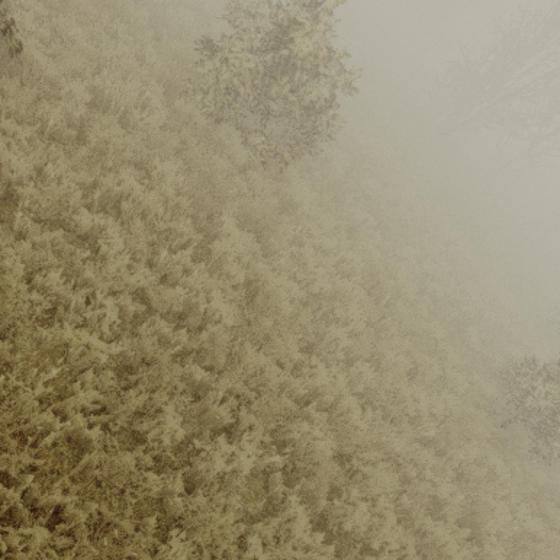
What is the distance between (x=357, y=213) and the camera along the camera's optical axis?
1137 cm

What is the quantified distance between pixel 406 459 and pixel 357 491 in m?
1.70

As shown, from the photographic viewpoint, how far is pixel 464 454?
331 inches

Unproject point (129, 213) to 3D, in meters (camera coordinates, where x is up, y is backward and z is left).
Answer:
(0.82, -5.78, 1.91)

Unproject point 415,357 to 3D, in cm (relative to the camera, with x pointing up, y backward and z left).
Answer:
(-155, -932, -255)

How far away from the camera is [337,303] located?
27.2 ft

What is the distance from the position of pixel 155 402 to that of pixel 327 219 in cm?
625

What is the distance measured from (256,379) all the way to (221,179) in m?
3.54

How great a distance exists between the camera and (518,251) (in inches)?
921

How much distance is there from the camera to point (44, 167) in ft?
18.8

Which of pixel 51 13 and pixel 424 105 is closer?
pixel 51 13

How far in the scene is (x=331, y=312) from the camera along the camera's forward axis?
8.37m

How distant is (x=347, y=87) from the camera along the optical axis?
37.6 feet

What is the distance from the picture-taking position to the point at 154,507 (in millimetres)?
4061

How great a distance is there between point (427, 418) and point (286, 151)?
5730mm

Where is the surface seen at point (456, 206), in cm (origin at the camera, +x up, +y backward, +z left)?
(261, -1916, -646)

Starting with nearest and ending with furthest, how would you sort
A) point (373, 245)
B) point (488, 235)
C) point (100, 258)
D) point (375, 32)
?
point (100, 258) < point (373, 245) < point (488, 235) < point (375, 32)

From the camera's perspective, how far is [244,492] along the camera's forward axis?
498 centimetres

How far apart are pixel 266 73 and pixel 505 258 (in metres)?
14.8

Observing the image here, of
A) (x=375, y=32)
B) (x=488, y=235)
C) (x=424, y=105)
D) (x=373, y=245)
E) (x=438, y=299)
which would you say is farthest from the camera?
(x=375, y=32)

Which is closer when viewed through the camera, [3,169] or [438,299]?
[3,169]
